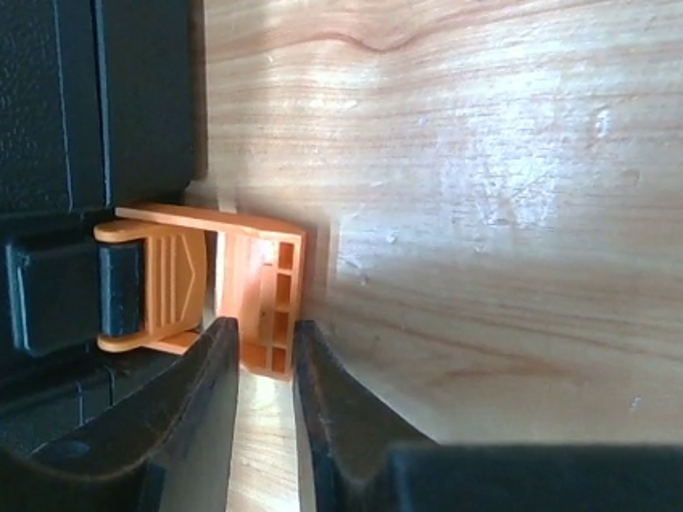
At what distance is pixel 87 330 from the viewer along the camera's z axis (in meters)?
0.14

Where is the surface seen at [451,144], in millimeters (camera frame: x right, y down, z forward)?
(20, -21, 119)

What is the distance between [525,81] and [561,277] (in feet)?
0.11

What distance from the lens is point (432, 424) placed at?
0.440 feet

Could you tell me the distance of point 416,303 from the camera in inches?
5.15

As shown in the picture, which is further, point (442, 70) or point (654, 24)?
point (442, 70)

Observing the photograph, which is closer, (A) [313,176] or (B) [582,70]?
(B) [582,70]

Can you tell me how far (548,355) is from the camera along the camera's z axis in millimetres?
116

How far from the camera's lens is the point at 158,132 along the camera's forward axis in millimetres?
145

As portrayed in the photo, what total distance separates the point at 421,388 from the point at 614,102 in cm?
6.7

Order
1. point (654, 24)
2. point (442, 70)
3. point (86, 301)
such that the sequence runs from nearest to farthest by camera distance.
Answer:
1. point (654, 24)
2. point (442, 70)
3. point (86, 301)

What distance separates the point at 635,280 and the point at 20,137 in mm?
114

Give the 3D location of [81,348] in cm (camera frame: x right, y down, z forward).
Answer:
(-6.3, 2.2, 14.7)

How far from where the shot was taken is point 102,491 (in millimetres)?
44

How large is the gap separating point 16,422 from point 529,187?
0.374ft

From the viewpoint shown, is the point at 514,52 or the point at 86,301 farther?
the point at 86,301

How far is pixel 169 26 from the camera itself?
0.14 meters

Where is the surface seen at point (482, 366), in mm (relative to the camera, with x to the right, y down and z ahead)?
(27, 22, 125)

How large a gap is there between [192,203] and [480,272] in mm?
82

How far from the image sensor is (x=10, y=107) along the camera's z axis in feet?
0.38

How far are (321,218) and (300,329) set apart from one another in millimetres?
25

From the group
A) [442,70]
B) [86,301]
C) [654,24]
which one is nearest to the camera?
[654,24]

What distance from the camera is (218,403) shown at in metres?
0.10
